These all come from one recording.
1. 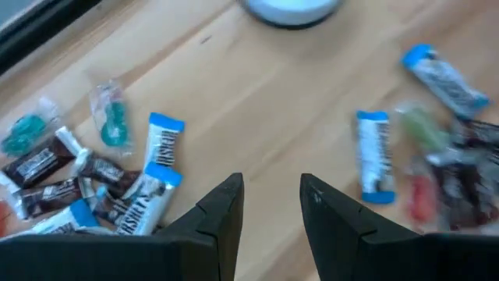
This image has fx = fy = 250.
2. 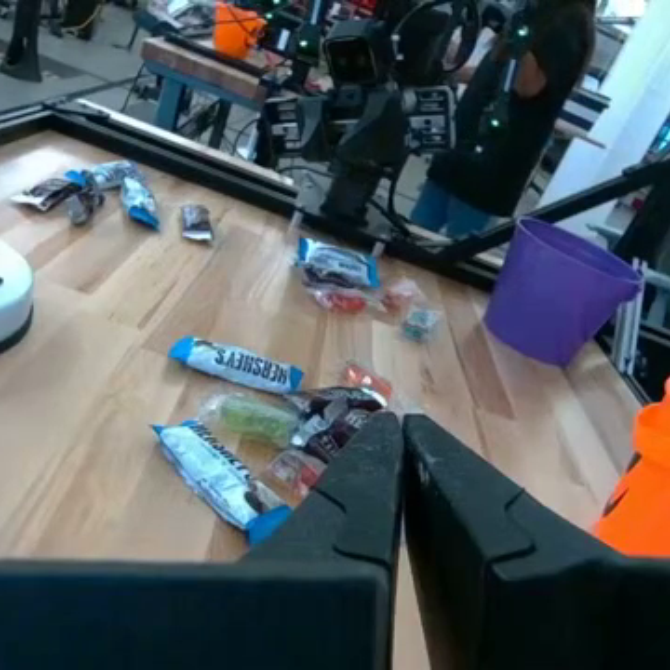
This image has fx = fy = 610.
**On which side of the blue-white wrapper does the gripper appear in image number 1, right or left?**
left

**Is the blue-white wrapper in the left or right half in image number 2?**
left

